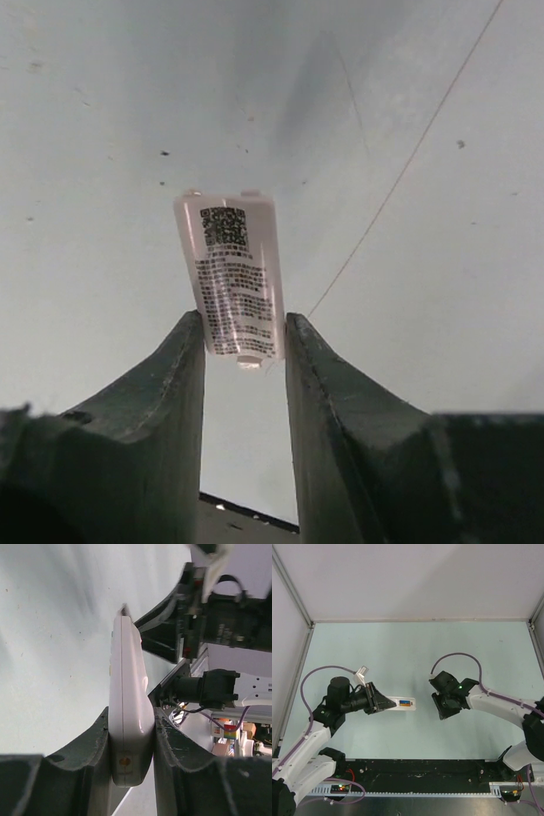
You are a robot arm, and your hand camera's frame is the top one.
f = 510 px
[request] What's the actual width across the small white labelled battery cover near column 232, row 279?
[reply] 2.3 centimeters.
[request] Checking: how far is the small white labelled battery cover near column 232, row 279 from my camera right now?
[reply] 12.8 centimeters.
